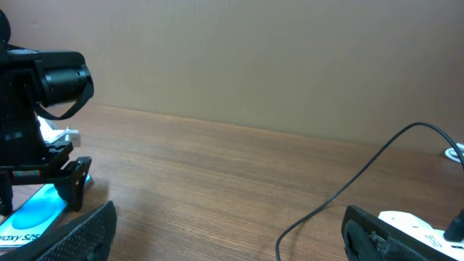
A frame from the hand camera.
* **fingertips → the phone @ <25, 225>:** 34 cm.
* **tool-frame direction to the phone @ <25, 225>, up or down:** Down.
